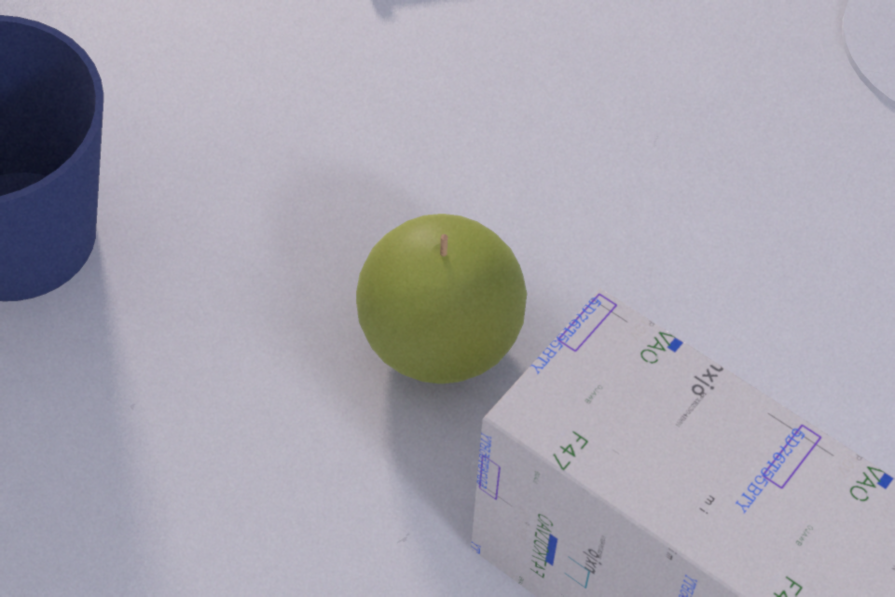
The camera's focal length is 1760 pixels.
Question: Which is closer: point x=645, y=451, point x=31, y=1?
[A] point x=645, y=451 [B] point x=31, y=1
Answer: A

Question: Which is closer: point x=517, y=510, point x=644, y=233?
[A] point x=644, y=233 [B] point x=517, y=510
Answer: B

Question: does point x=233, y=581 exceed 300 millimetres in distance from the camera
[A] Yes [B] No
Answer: A

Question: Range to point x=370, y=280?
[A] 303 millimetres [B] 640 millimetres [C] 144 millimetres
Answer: B

